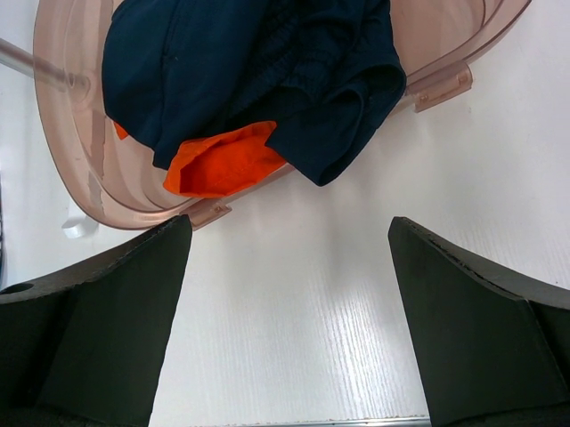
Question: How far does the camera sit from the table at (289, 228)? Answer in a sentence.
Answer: Its depth is about 35 centimeters.

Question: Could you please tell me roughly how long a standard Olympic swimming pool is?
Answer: About 50 metres.

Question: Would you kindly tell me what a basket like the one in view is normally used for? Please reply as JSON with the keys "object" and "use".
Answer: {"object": "basket", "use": "holding and carrying items such as laundry"}

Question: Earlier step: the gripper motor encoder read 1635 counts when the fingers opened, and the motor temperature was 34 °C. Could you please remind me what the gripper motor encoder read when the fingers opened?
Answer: The gripper motor encoder read 1635 counts when the fingers opened.

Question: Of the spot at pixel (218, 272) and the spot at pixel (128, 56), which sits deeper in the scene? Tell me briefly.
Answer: The spot at pixel (218, 272), by depth.

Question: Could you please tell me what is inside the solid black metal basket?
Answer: The basket is actually translucent pinkish plastic; it holds fabric.

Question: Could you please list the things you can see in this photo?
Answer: I can see a translucent pinkish basket holding dark navy and bright orange fabric, a pale flat surface, and two dark gripper fingers.

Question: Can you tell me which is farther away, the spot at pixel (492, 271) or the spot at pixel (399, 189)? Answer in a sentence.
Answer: That's the spot at pixel (399, 189).

